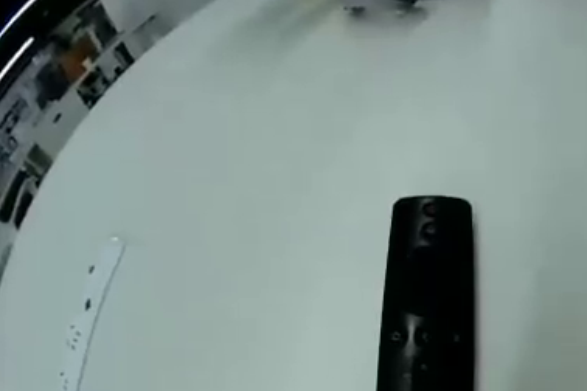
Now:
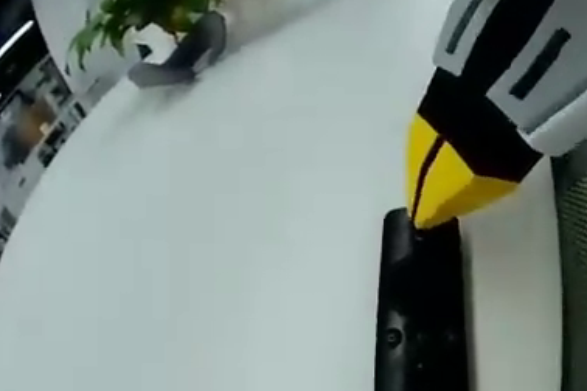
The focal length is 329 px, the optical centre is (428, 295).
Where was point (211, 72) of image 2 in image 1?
[439, 7]
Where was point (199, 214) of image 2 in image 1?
out of view
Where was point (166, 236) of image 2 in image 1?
out of view
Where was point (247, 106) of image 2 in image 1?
[580, 85]
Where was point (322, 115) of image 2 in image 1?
out of view
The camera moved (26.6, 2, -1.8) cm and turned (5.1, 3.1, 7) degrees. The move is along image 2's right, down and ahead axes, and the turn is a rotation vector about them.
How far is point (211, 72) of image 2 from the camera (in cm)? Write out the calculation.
Match in image 1: (439, 7)
Lens distortion: too large to triangulate
Estimated depth ≈ 30.8 cm
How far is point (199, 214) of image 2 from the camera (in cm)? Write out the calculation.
Match in image 1: out of view, so can't triangulate
Estimated depth ≈ 18.7 cm
